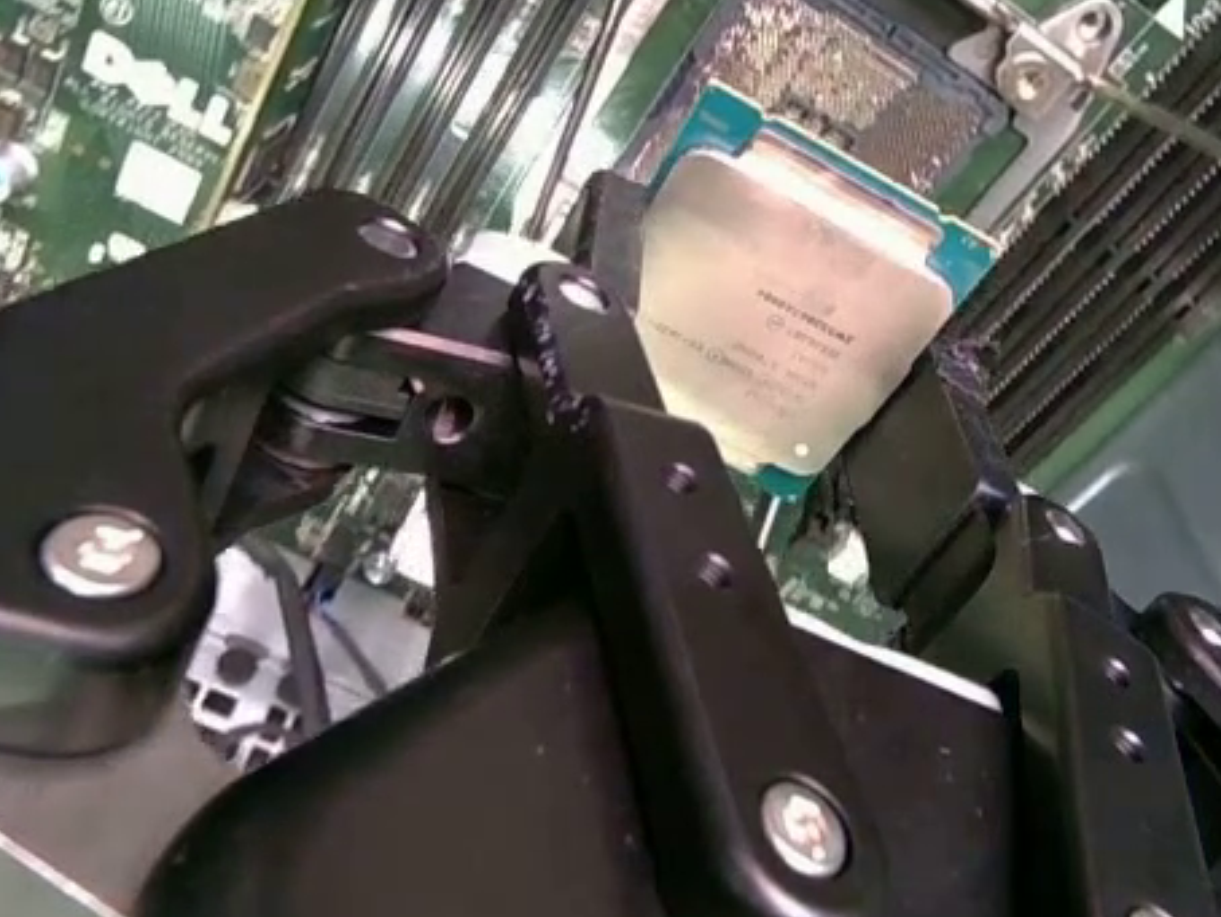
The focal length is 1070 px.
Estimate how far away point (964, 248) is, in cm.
14.3
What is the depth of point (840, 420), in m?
0.154
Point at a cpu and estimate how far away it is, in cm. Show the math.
Position in the image: (778, 299)
Edge pixels: (644, 219), (902, 376)
Size in pixels = √((902 - 644)² + (376 - 219)²) = 302 px
Physical size ≈ 4.2 cm
Depth = focal length · physical size / size in pixels = 1070 · 4.2 / 302 = 14.9 cm
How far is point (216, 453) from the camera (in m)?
0.088
